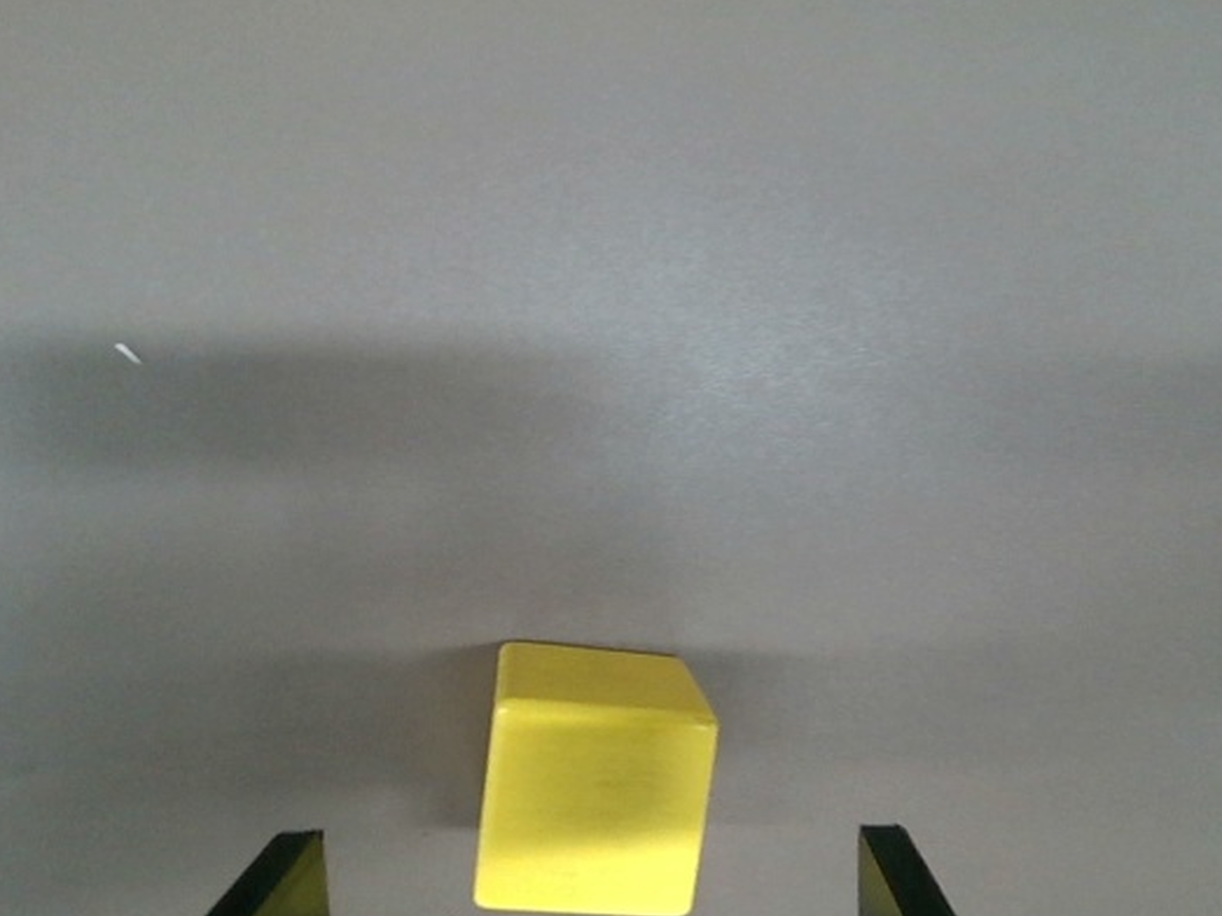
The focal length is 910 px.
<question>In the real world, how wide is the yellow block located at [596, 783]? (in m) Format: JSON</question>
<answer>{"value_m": 0.050}</answer>
